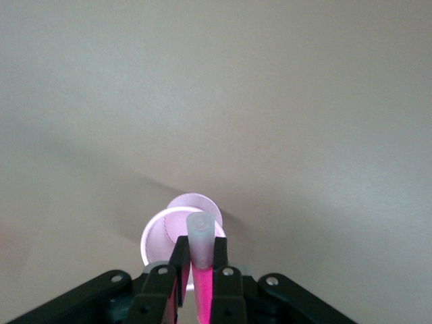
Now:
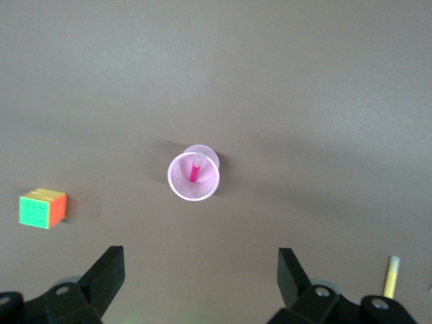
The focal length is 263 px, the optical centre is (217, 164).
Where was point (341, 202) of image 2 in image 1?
[386, 317]
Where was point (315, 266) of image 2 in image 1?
out of view
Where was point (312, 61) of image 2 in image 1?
[378, 110]
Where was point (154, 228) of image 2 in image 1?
hidden
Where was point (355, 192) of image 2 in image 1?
[409, 306]
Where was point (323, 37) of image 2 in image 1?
[398, 83]
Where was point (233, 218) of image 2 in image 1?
hidden
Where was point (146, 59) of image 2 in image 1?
[149, 58]
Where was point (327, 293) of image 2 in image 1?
on the gripper
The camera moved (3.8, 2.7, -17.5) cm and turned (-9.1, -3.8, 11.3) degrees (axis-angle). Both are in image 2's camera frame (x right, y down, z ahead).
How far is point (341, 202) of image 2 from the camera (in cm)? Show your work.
Match in image 1: (386, 317)
Lens distortion: small
With the camera's turn undone = (386, 317) rotated by (9.1, 3.8, -11.3) degrees = (422, 236)
Disparity in x = 422 - 341 = 81 px
Pixels from centre = 422 - 217 = 205 px
Depth = (focal length * move right - pixels from centre * move ahead) / disparity = (263 * 3.8 - 205 * (-17.5)) / 81 = (999.4 - (-3587.5)) / 81 = 4586.9 / 81 = 56.6 cm
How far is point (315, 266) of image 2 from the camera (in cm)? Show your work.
Match in image 1: out of view, so can't triangulate
Estimated depth ~ 59.9 cm
